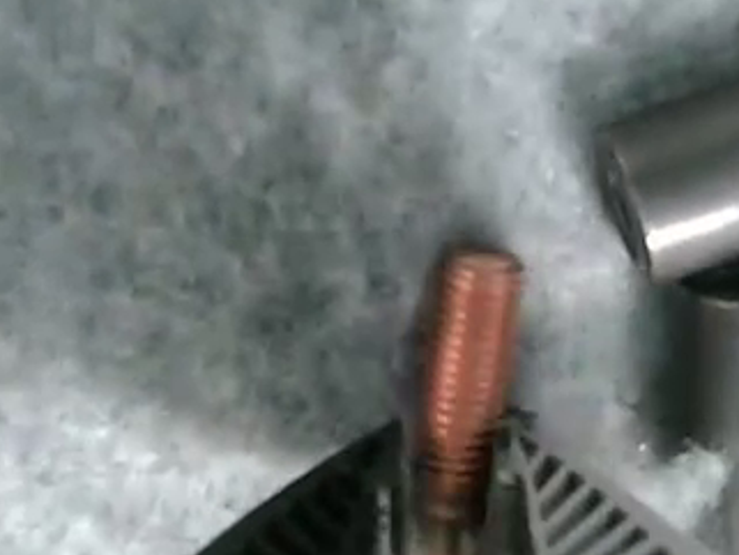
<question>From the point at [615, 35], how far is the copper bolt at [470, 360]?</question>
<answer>0.04 m</answer>
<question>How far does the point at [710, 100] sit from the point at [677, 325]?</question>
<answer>0.03 m</answer>
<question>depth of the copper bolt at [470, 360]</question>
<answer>0.11 m</answer>
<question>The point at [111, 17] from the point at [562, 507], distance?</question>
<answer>0.07 m</answer>
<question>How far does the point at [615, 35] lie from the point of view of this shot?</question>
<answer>0.11 m</answer>
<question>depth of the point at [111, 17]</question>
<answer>0.11 m</answer>
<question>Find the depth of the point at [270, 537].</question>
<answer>0.11 m</answer>
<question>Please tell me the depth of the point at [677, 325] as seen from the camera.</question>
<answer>0.12 m</answer>
